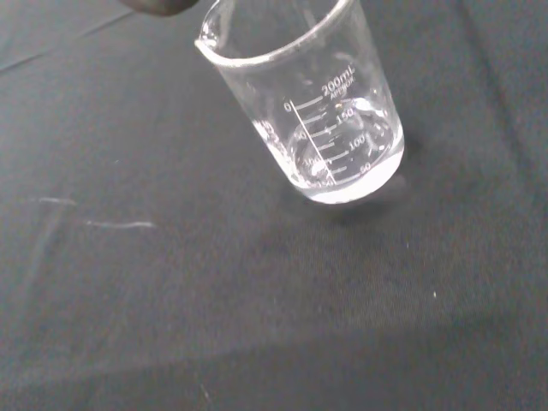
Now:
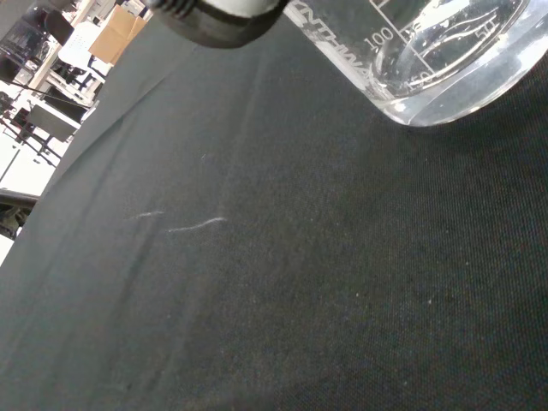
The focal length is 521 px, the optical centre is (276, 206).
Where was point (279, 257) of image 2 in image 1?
[212, 266]
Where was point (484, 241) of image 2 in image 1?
[350, 281]
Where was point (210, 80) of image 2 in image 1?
[110, 82]
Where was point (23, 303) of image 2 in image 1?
out of view
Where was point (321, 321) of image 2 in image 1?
[250, 314]
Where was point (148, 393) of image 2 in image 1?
[96, 353]
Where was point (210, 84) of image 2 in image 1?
[111, 87]
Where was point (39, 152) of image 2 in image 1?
out of view
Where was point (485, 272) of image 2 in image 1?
[350, 298]
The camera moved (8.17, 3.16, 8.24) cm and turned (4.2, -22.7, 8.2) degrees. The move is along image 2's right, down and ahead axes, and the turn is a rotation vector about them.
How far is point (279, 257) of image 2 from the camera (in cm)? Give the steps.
Match in image 1: (212, 266)
Lens distortion: small
Corrected for the turn = (212, 266) rotated by (-4.2, 22.7, -8.2) degrees = (435, 302)
Shift in x = 435 - 279 = 156 px
Pixels from centre = 435 - 276 = 159 px
Depth = (focal length * move right - pixels from centre * move ahead) / shift = (521 * 8.17 - 159 * 8.24) / 156 = (4256.57 - 1310.16) / 156 = 2946.41 / 156 = 18.9 cm
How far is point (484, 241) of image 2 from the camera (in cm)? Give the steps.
Match in image 1: (350, 281)
Lens distortion: small
Corrected for the turn = (350, 281) rotated by (-4.2, 22.7, -8.2) degrees = (604, 306)
Shift in x = 604 - 484 = 120 px
Pixels from centre = 604 - 276 = 328 px
Depth = (focal length * move right - pixels from centre * move ahead) / shift = (521 * 8.17 - 328 * 8.24) / 120 = (4256.57 - 2702.72) / 120 = 1553.85 / 120 = 12.9 cm
